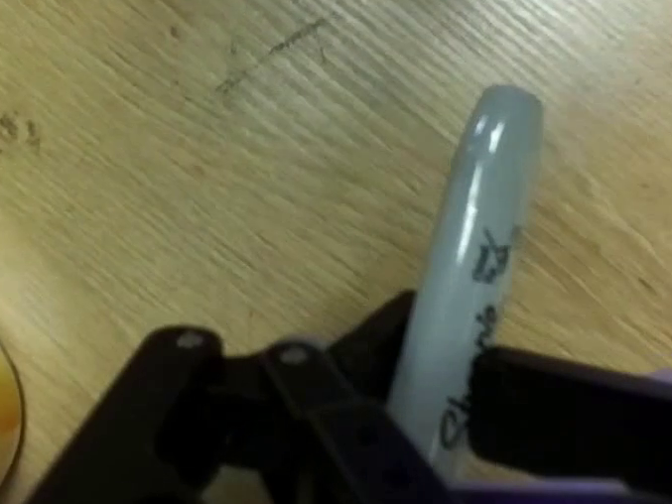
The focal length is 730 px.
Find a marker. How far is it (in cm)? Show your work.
Position in the image: (471, 264)
Edge pixels: (424, 268), (506, 289)
Size in pixels = sqrt((506 - 424)^2 + (289 - 268)^2) = 85 px
Actual size ≈ 1.6 cm
Distance from the camera = focal length * actual size / size in pixels = 730 * 1.6 / 85 = 13.7 cm
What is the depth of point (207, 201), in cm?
25.2
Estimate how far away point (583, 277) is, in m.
0.24
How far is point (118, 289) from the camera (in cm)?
25.6
